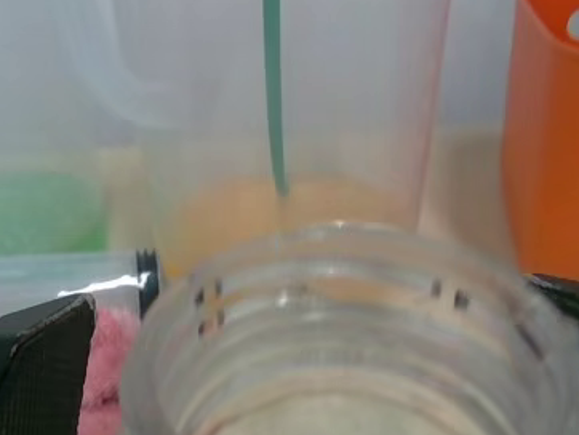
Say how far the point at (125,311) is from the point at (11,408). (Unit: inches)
9 inches
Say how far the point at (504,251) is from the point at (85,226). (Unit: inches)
10 inches
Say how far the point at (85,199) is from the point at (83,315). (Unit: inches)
9 inches
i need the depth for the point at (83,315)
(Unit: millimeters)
92 millimeters
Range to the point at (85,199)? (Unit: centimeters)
31 centimeters
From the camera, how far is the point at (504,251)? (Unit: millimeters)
396 millimeters
